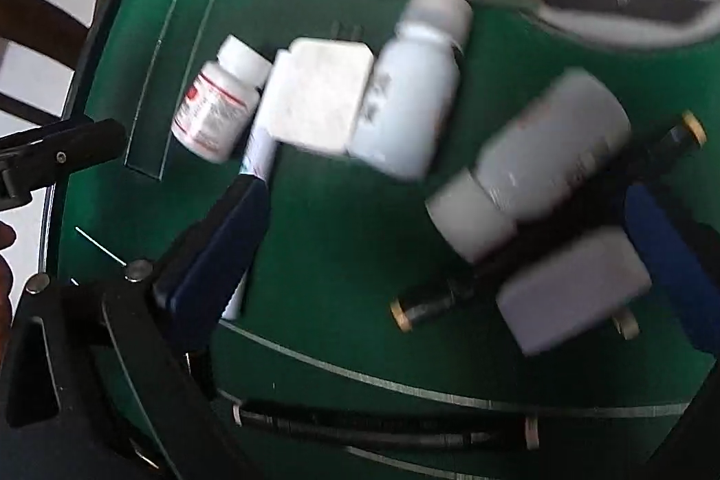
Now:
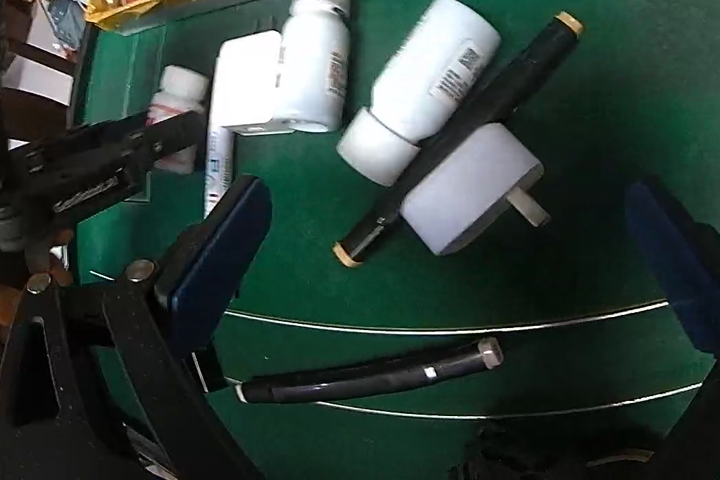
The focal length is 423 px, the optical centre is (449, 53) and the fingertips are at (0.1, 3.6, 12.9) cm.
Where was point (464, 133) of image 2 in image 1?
[578, 228]
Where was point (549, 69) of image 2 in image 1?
[662, 173]
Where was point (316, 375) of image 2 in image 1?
[332, 418]
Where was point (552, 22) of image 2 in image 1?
[678, 123]
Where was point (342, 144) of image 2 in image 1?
[432, 203]
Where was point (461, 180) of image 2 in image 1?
[566, 279]
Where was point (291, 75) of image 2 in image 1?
[391, 112]
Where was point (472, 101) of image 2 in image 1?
[585, 192]
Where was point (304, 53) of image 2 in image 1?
[410, 90]
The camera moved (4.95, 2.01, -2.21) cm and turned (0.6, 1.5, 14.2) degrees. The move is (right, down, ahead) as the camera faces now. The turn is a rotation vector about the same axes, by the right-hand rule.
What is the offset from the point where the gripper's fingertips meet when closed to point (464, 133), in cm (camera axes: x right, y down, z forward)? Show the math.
Match in image 1: (578, 228)
Lens distortion: too large to triangulate
Depth ≈ 16.9 cm
Right of the camera = (x - centre x) * depth / focal length = (464 - 449) * 16.9 / 423 = 0.6 cm
Down from the camera = (y - centre y) * depth / focal length = (133 - 53) * 16.9 / 423 = 3.2 cm
Offset = (right, down, depth) - fingertips = (0.6, 3.2, 16.9) - (0.1, 3.6, 12.9) = (0.5, -0.4, 4.0) cm
Would closing now pinch that exact spot? no
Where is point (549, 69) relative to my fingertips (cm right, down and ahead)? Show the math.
Match in image 1: (662, 173)
Lens distortion: too large to triangulate
Depth ≈ 17.6 cm
Right of the camera = (x - centre x) * depth / focal length = (549 - 449) * 17.6 / 423 = 4.2 cm
Down from the camera = (y - centre y) * depth / focal length = (69 - 53) * 17.6 / 423 = 0.7 cm
Offset = (right, down, depth) - fingertips = (4.2, 0.7, 17.6) - (0.1, 3.6, 12.9) = (4.1, -2.9, 4.7) cm
Would closing now pinch that exact spot? no
